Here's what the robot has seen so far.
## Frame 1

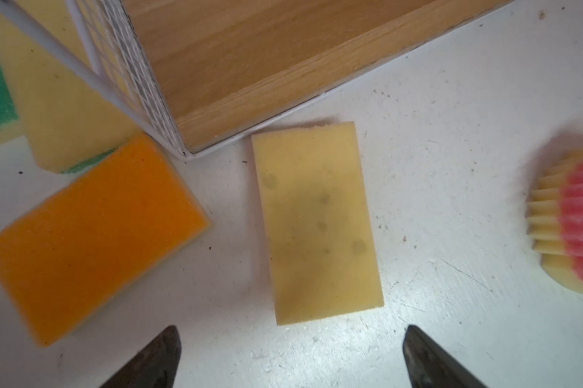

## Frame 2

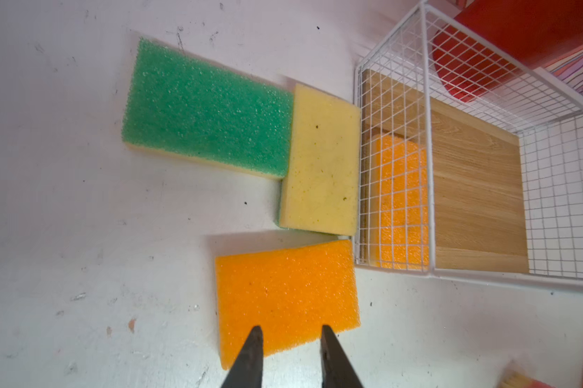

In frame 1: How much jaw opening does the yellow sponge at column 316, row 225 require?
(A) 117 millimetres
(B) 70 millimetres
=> B
